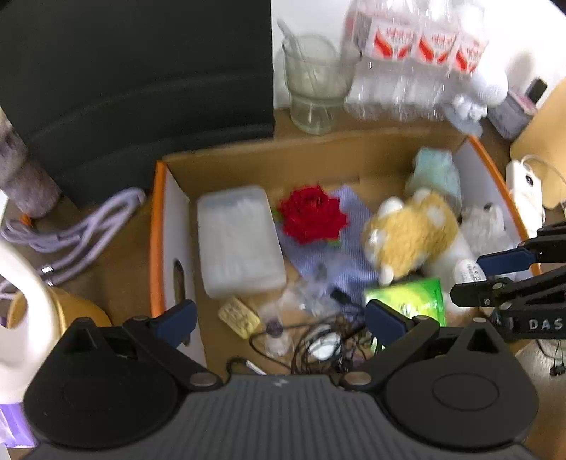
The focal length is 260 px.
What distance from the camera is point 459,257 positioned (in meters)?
0.185

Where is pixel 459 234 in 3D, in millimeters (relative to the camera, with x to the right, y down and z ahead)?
(154, -2, 191)

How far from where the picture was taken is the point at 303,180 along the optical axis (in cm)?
25.7

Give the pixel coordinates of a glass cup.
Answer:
(317,81)

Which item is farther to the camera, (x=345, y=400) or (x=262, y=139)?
(x=262, y=139)

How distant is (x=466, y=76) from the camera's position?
0.246m

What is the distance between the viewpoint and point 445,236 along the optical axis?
0.605ft

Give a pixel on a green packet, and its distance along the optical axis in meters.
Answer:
(407, 299), 0.176 meters

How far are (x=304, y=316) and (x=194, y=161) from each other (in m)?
0.158

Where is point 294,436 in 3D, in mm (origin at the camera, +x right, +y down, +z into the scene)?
(3, 39, 40)

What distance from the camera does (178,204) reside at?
21.7 cm

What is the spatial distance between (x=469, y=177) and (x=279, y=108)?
0.842 feet

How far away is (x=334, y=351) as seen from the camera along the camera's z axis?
0.192 metres

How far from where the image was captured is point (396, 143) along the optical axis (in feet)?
0.747

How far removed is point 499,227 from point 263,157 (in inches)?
9.29

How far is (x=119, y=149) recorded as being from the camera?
20.9 centimetres

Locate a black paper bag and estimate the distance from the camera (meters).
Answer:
[134, 78], 0.153 meters

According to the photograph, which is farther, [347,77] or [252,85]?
[347,77]

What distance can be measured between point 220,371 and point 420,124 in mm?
403

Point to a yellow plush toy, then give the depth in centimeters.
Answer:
(410, 237), 17.5 centimeters

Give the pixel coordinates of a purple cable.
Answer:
(74,234)

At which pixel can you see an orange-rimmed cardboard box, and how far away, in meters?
(157, 226), 0.171 meters

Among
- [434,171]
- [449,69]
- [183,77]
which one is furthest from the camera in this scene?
[449,69]
